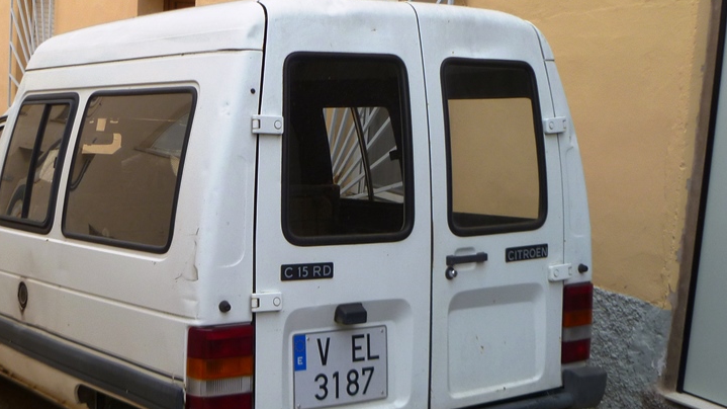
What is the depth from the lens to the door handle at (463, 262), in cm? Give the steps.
Edge pixels: (445, 276), (487, 254)
Real size across the line of sight ≈ 14.7 cm
Apparent size = √((487 − 445)² + (276 − 254)²) = 47 px
Focal length ≈ 960 px
Depth = focal length × real size / apparent size = 960 × 14.7 / 47 = 300.3 cm
